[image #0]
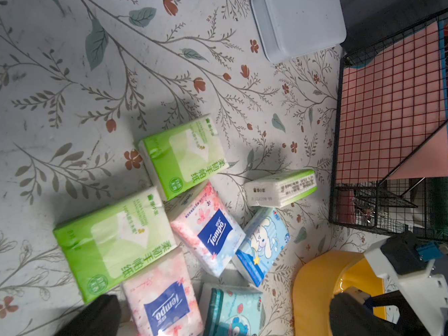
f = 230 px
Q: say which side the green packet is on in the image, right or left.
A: Left
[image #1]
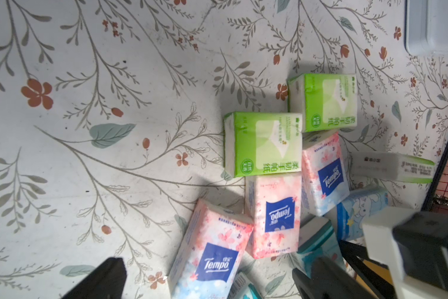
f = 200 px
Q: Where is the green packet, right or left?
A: Right
